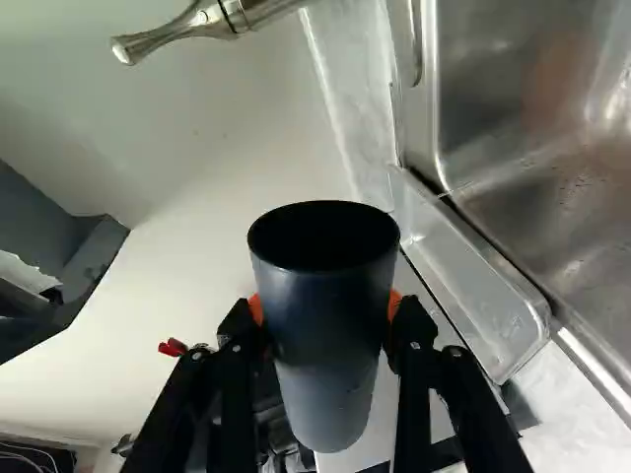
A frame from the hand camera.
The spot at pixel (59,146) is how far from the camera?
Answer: About 33.7cm
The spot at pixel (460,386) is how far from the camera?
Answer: About 10.5cm
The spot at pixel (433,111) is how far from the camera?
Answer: About 27.7cm
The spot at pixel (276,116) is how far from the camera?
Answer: About 37.9cm
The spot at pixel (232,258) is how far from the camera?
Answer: About 55.4cm
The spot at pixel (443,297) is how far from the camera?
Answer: About 45.2cm
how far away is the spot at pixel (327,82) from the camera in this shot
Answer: About 34.3cm
